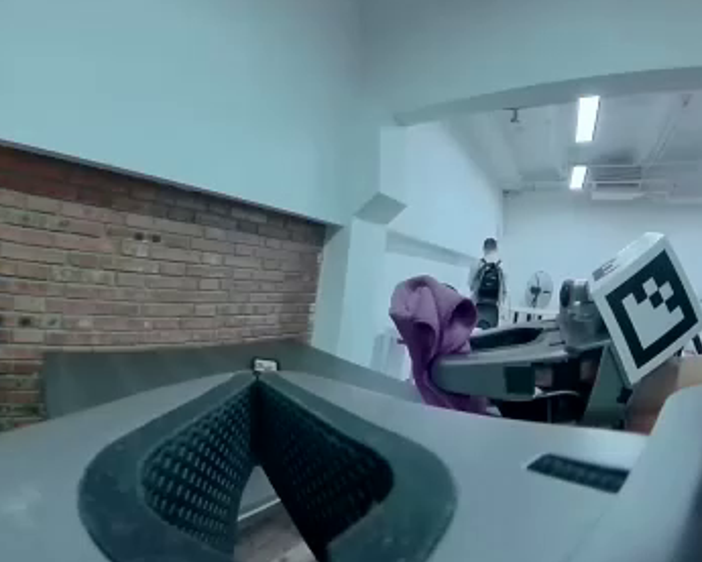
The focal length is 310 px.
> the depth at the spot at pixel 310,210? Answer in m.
1.56m
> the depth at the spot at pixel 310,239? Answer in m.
1.79m
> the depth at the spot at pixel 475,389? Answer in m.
0.23m
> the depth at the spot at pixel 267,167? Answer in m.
1.28m
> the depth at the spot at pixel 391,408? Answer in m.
0.09m
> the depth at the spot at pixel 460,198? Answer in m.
3.72m
